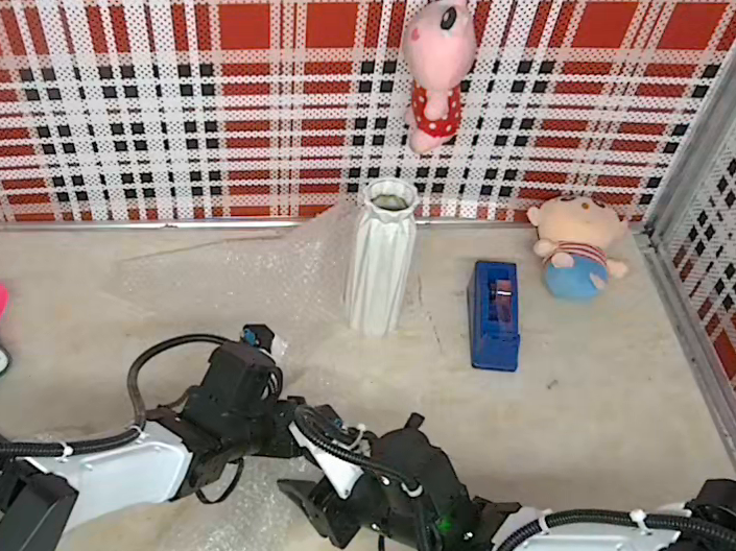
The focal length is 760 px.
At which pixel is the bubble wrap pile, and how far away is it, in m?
(291, 284), 1.101 m
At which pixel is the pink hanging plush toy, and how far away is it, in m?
(437, 71), 0.939 m
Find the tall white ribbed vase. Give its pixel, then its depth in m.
(380, 260), 0.978 m
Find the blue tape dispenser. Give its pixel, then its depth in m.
(496, 341), 1.022 m
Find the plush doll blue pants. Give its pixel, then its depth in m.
(577, 239), 1.143 m
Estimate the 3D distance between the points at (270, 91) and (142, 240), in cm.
32.7
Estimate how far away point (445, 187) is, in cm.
125.2
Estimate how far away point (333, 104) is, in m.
1.123
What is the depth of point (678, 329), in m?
1.126
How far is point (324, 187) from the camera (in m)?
1.258
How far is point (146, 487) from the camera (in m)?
0.633
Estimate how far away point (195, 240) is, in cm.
123.6
